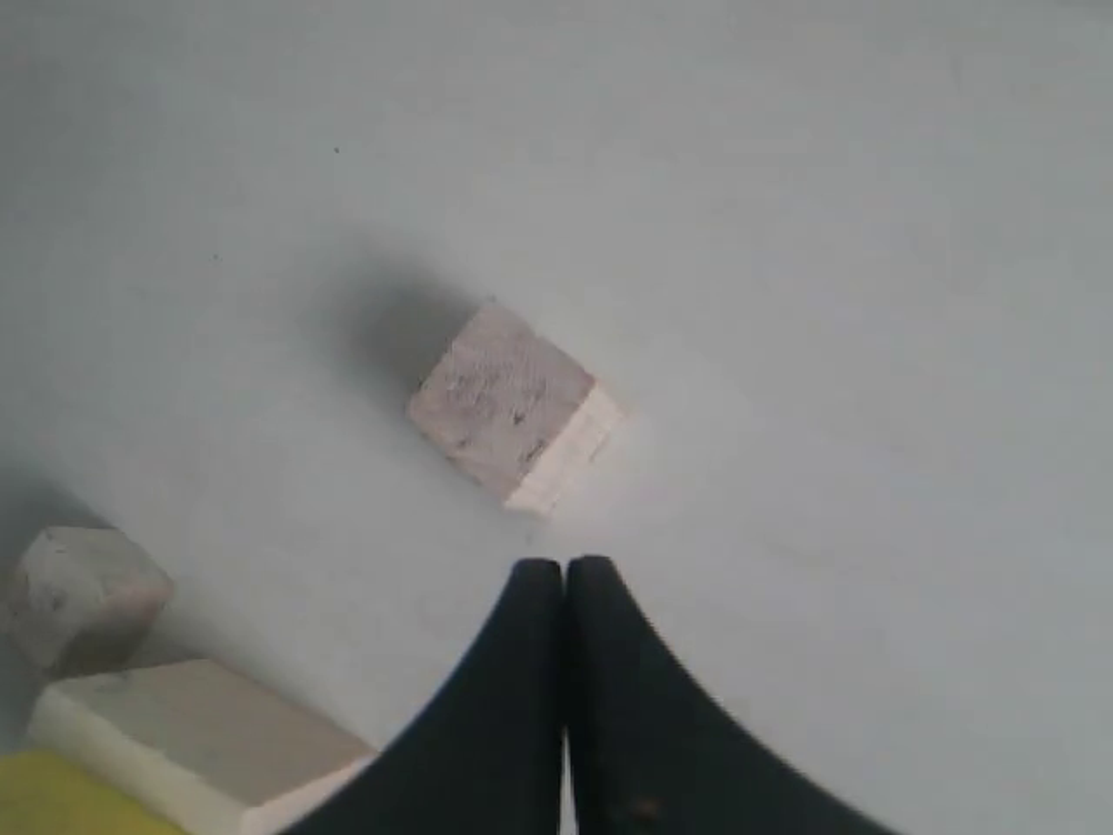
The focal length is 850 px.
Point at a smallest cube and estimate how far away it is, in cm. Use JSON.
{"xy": [82, 599], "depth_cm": 31.7}
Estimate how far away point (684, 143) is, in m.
0.333
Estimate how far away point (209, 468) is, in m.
0.360
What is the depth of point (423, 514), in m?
0.331
